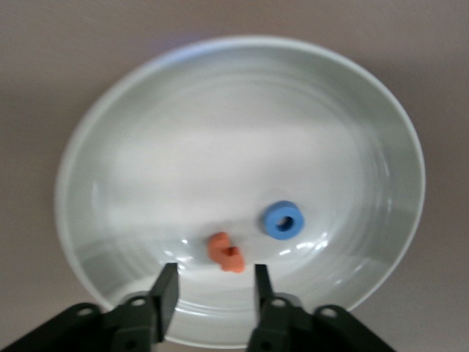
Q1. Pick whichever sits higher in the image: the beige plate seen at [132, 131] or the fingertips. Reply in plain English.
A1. The beige plate seen at [132, 131] is higher in the image.

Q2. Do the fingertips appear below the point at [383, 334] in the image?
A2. No.

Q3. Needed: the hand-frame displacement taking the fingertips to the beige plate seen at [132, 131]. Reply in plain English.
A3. 0.042 metres left, 0.085 metres up and 0.012 metres back from the fingertips.

